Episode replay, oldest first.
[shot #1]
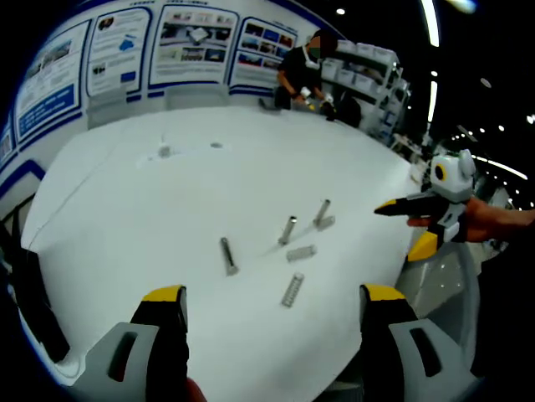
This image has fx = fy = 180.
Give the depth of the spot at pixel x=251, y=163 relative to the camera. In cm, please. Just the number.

48.0

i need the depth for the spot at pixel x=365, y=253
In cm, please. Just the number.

31.7

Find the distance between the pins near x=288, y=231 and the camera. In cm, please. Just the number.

27.4

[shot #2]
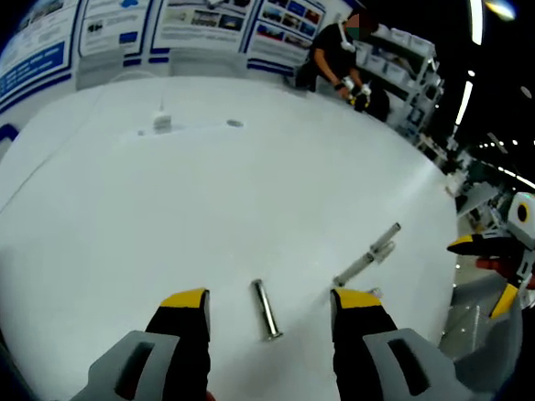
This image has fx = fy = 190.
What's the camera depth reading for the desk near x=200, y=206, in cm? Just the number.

22.8

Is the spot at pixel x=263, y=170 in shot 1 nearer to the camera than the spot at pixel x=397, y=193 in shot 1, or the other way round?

spot at pixel x=263, y=170 in shot 1

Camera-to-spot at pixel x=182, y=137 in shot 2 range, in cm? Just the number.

32.7

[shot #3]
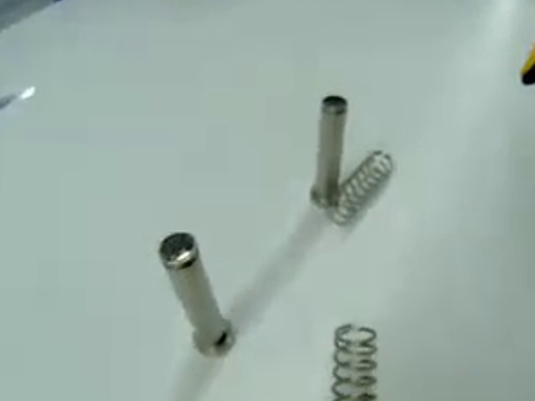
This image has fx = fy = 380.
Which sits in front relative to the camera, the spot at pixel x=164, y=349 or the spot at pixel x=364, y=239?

spot at pixel x=164, y=349

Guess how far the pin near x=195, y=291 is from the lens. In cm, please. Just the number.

11.3

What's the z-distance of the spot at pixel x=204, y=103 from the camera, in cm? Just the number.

28.1

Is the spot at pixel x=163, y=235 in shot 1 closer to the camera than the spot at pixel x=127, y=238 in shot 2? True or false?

false

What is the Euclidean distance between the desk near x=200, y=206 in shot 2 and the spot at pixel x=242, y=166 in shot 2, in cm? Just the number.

10.8

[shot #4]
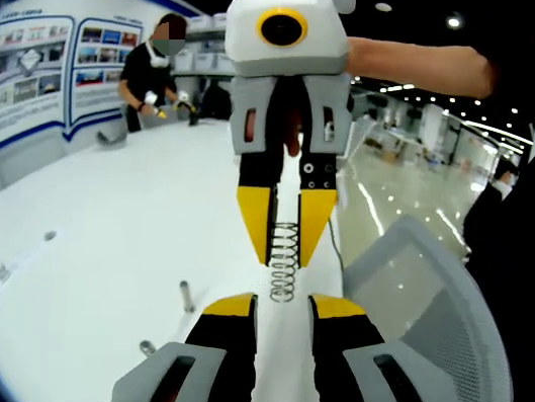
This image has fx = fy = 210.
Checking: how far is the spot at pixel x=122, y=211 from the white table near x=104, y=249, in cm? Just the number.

13.9

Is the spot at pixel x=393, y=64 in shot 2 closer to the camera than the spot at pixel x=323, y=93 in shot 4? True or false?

false

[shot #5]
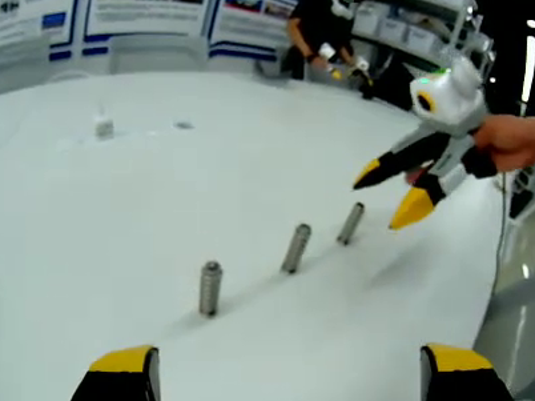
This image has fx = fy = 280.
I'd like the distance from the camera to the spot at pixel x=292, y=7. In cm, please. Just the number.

228.8

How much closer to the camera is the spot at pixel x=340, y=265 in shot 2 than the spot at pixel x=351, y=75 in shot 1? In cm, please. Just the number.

166.5

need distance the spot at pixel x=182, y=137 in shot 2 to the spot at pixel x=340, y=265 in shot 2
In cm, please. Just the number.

33.7

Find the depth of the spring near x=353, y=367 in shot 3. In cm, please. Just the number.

13.2

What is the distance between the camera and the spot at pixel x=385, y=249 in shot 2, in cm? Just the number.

26.0

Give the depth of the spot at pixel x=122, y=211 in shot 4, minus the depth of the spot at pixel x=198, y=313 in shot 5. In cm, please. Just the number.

20.9

